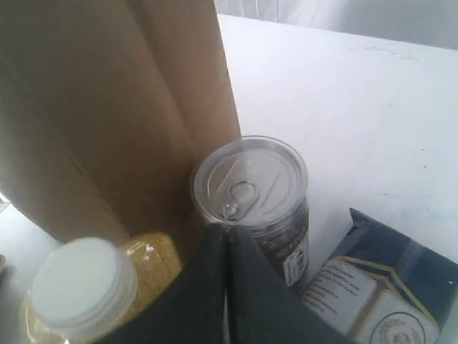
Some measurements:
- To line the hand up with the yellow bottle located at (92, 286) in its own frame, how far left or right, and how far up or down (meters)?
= left 0.055, then down 0.029
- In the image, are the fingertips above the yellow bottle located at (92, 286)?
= yep
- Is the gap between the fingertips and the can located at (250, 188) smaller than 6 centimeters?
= nope
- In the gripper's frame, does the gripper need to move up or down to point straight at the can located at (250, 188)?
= down
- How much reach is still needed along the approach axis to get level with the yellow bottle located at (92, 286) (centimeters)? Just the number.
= 1.8
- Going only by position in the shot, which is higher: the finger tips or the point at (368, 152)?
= the point at (368, 152)
